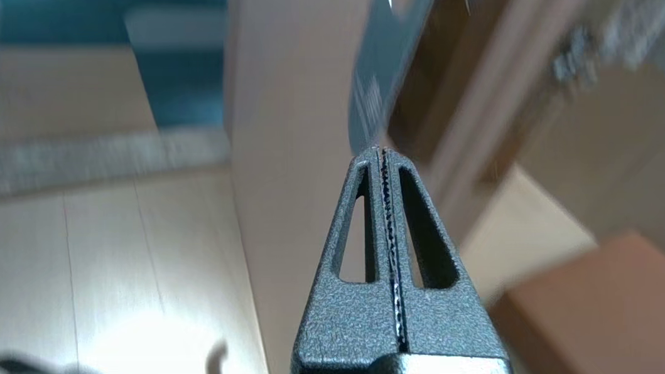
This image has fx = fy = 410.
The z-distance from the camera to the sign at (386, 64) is 10.7 inches.
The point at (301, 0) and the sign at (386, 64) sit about 14.8 inches from each other.
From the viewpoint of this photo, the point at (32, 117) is 59.9 inches away.
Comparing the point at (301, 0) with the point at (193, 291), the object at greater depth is the point at (193, 291).
